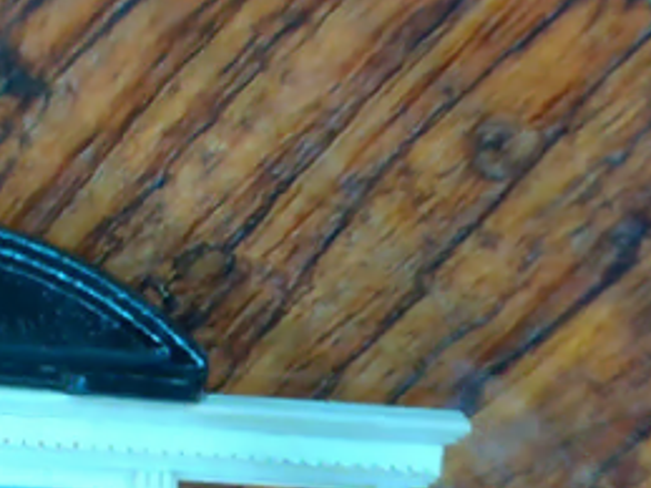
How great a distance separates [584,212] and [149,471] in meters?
0.14

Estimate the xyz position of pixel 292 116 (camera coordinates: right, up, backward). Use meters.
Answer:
(-0.009, 0.034, -0.307)

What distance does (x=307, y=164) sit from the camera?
30.8 centimetres

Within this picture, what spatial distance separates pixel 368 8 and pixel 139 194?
79mm

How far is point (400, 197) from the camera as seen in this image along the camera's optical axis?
1.020 ft

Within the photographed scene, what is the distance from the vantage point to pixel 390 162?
31.0 cm

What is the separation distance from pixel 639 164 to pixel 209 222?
0.384 ft

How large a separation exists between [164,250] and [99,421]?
0.165 ft

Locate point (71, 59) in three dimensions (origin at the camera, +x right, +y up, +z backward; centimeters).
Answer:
(-6.8, 4.9, -30.1)

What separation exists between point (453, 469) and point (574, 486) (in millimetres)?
34

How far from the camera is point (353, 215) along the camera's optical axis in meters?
0.31

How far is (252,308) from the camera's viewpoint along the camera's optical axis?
312 mm

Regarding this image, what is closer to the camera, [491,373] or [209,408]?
[209,408]

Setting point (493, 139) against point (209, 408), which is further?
point (493, 139)

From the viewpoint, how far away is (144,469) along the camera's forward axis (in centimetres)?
29.8

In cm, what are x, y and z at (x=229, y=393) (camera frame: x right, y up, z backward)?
(-2.5, -4.0, -30.0)

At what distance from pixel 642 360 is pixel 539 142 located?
0.07m

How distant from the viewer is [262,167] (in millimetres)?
308

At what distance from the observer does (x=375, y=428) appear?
0.967 ft

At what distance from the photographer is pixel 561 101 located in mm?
312

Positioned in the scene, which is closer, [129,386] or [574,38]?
[129,386]
